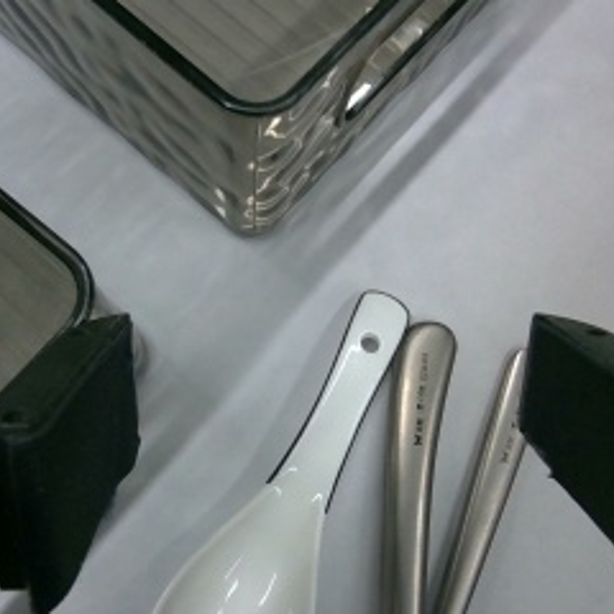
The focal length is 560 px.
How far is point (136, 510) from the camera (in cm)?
16.3
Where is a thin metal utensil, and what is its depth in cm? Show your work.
Pixel: (492, 474)
Endpoints: (469, 478), (508, 490)
Size in pixels = sqrt((508 - 469)^2 + (490 - 478)^2) = 41 px
Physical size: about 1.3 cm
Depth = focal length * physical size / size in pixels = 560 * 1.3 / 41 = 17.8 cm
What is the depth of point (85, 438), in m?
0.07
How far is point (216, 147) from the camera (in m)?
0.13
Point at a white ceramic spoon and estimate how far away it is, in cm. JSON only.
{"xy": [251, 569], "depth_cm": 16.1}
